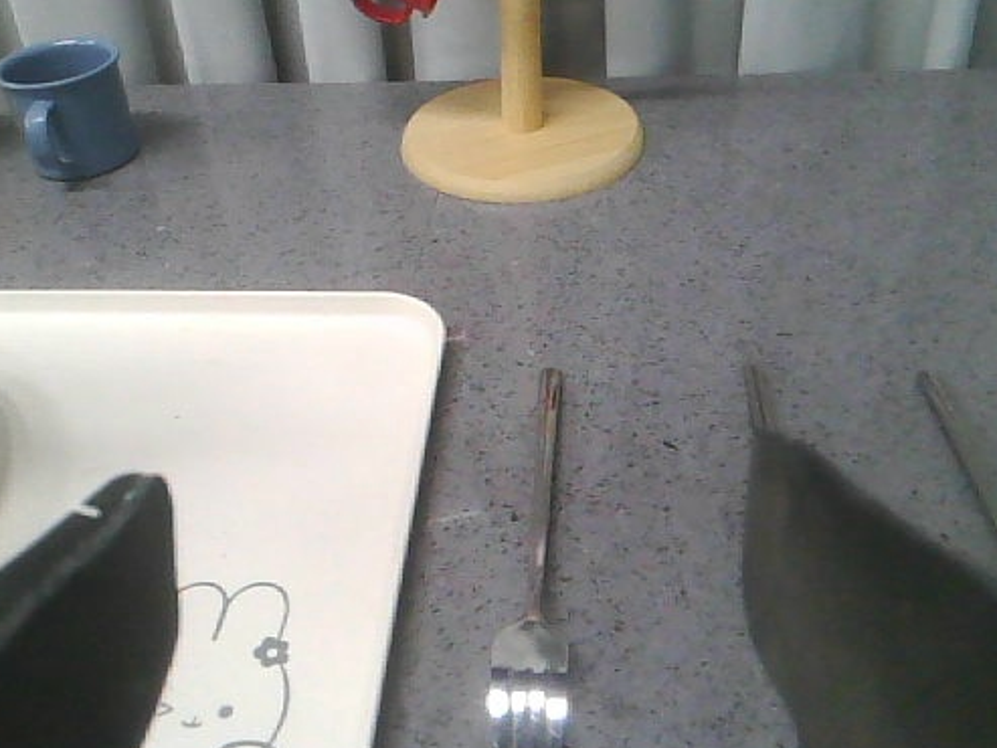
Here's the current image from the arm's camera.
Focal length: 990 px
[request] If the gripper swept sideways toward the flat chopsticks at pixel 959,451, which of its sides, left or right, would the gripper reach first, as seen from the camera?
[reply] Left
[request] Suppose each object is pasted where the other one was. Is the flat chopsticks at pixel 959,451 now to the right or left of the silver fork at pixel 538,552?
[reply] Left
